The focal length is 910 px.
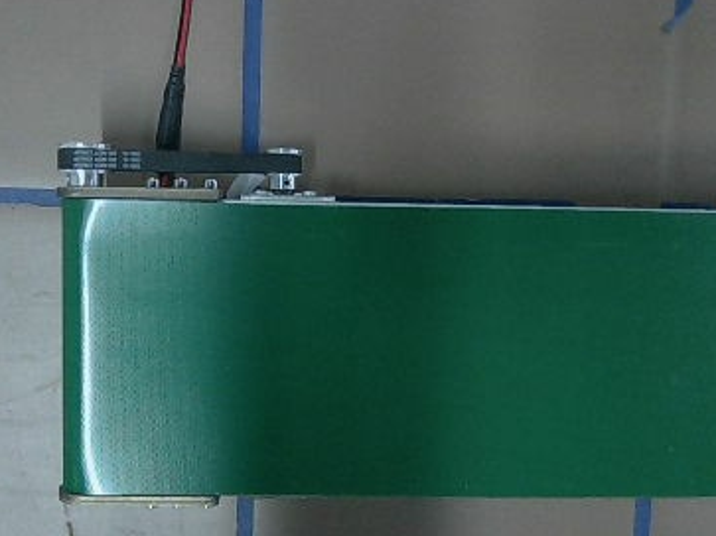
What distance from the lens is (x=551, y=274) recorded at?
471 mm

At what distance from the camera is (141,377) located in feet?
1.461

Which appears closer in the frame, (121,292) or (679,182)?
(121,292)

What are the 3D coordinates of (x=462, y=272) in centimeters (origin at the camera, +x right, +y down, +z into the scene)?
(5.2, 0.3, 46.4)

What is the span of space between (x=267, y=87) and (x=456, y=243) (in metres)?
0.144

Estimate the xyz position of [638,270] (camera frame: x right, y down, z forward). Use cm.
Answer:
(14.0, 0.2, 47.7)

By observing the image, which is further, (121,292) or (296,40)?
(296,40)

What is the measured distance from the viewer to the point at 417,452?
467 mm

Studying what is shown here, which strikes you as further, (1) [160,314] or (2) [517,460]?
(2) [517,460]

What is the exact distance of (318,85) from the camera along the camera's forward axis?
20.41 inches

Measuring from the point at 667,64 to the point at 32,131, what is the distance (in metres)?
0.362

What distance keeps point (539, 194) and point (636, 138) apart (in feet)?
0.209

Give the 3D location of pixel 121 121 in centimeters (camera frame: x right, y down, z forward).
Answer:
(-13.2, -8.2, 50.4)

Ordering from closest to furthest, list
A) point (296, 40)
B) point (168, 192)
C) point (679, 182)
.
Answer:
point (168, 192), point (296, 40), point (679, 182)

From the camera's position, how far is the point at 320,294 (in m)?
0.455

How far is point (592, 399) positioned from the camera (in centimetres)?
47.8

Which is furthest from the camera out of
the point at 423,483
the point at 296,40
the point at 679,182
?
the point at 679,182

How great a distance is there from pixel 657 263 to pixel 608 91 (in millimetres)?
118

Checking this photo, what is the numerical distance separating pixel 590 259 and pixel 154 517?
0.284m

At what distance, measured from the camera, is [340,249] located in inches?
17.90

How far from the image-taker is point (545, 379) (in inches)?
18.67

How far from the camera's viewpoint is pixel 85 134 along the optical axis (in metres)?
0.502

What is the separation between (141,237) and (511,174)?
0.220 m
